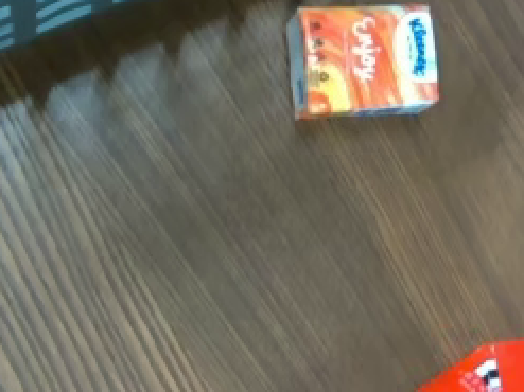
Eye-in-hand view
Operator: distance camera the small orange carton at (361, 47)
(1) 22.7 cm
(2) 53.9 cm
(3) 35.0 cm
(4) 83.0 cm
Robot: 3
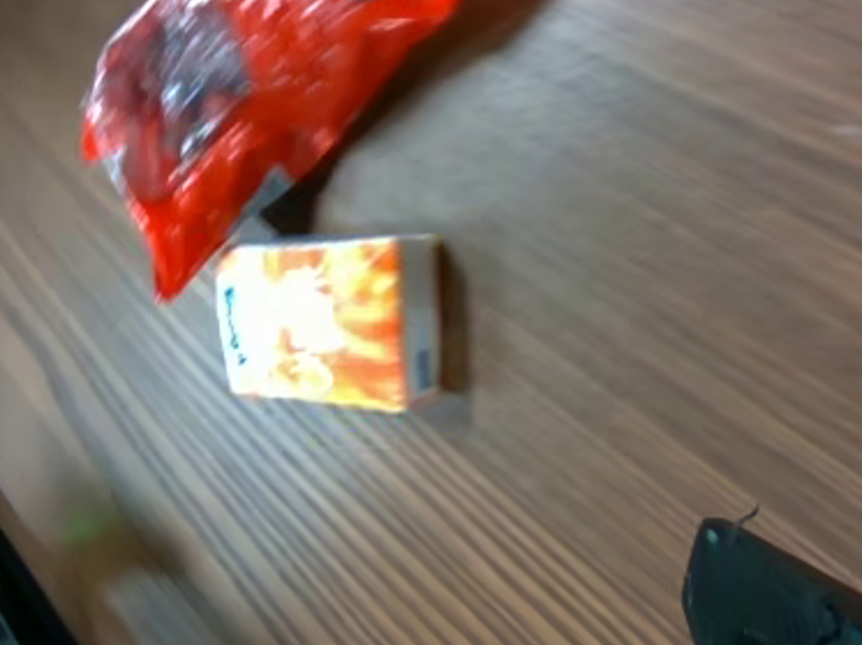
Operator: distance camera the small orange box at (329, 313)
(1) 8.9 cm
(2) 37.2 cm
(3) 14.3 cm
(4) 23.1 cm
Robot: 4
